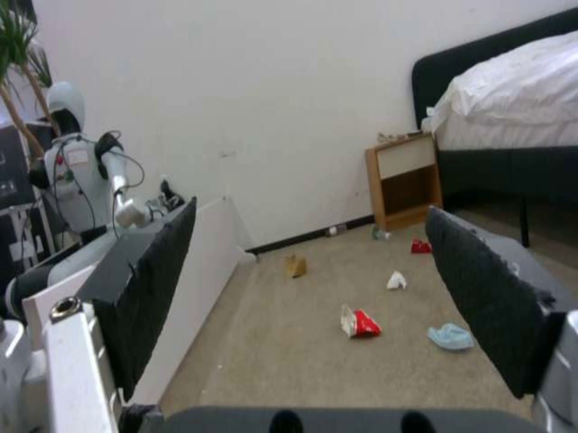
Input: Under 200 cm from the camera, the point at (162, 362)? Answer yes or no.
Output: Yes.
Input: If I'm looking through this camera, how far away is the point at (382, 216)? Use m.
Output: About 2.005 m.
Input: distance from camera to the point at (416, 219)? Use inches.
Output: Somewhere near 76.9 in.
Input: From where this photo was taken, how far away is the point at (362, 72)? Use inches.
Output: The camera is 85.6 in from the point at (362, 72).
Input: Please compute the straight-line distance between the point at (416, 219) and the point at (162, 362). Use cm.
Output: They're about 164.9 cm apart.
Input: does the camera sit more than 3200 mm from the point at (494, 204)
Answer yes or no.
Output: No.
